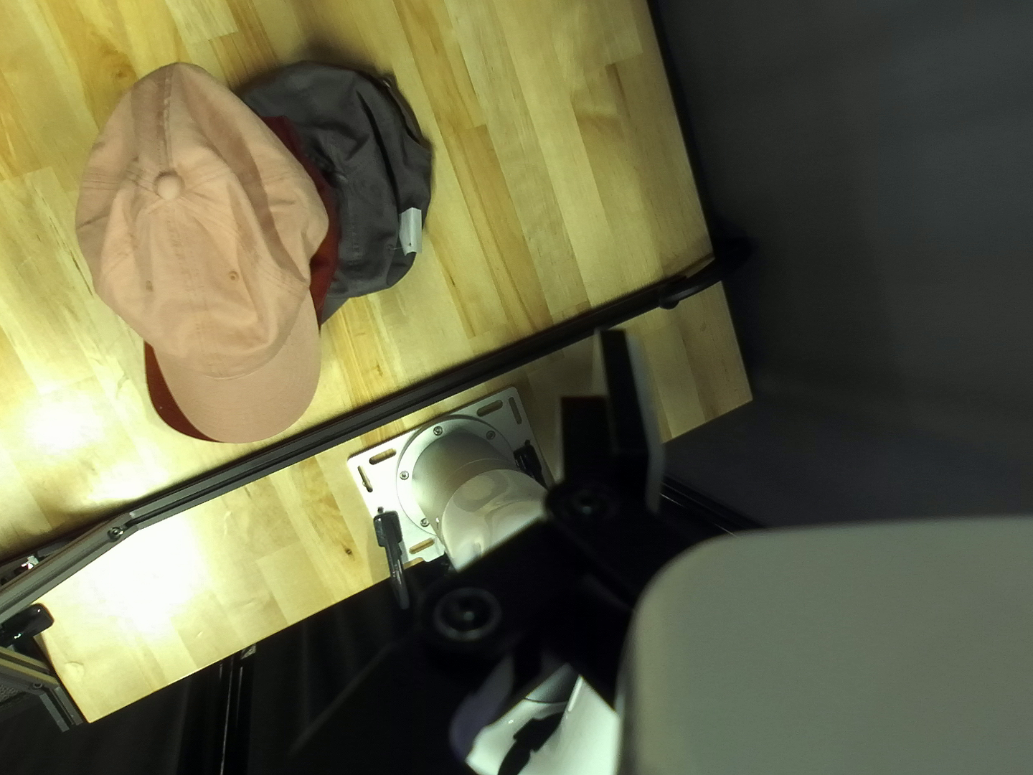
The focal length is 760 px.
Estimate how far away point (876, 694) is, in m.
0.06
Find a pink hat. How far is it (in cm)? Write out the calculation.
Pixel: (199, 203)
Opposite edges: (122, 318), (313, 182)
Apparent size = √((313 - 122)² + (318 - 182)²) = 234 px
Real size ≈ 16.7 cm
Depth = focal length × real size / apparent size = 760 × 16.7 / 234 = 54.2 cm
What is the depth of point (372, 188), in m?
0.63
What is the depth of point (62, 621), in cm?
66.8
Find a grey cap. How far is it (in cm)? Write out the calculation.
Pixel: (343, 106)
Opposite edges: (312, 62), (394, 283)
Apparent size = √((394 - 312)² + (283 - 62)²) = 236 px
Real size ≈ 18.7 cm
Depth = focal length × real size / apparent size = 760 × 18.7 / 236 = 60.2 cm
